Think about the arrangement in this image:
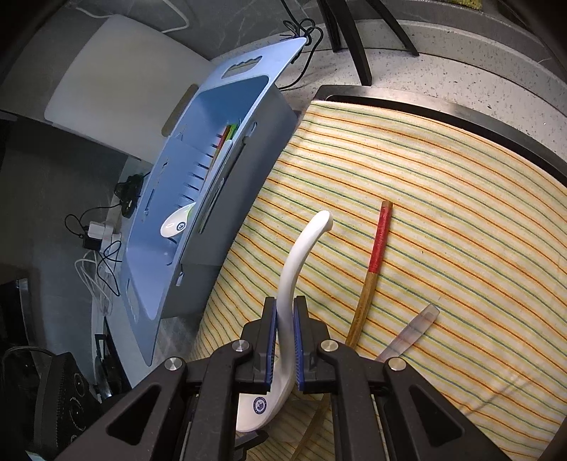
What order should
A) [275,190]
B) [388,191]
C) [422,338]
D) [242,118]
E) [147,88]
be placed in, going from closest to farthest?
[422,338] → [388,191] → [275,190] → [242,118] → [147,88]

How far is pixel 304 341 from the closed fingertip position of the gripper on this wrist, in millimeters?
46

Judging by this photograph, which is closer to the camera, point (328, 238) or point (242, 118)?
point (328, 238)

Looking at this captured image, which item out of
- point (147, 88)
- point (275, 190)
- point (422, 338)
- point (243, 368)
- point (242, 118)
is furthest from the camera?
point (147, 88)

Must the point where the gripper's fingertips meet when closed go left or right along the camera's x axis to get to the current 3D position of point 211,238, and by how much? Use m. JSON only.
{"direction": "left", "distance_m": 0.066}

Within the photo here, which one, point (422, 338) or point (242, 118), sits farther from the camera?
point (242, 118)

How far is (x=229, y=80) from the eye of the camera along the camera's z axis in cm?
19.2

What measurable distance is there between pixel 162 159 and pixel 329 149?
23.2 centimetres

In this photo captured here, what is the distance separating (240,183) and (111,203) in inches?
26.75

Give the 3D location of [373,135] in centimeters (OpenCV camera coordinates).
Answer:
(6.8, -8.4, 14.3)

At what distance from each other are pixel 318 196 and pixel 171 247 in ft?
0.836

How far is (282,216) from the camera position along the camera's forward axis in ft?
0.571

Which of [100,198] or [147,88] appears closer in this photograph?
[147,88]

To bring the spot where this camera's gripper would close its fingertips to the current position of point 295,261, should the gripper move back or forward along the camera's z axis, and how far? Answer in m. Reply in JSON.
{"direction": "back", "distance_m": 0.023}

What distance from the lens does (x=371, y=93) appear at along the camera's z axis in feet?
0.606

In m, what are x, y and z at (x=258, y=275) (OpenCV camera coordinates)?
(-0.021, 0.024, 0.177)

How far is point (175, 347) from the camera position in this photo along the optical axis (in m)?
0.271

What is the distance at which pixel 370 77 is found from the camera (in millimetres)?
181

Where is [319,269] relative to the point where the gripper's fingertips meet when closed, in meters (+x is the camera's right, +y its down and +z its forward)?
(0.023, -0.020, 0.022)

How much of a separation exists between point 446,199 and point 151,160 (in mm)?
518

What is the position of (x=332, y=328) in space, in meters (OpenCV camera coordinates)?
(0.032, 0.055, 0.138)

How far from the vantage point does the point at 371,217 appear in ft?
0.448

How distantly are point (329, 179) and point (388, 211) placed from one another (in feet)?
0.172

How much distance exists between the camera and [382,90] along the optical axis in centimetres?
17.8

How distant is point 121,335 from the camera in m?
0.459

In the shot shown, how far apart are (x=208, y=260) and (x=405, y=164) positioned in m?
0.181

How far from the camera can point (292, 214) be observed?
170 millimetres
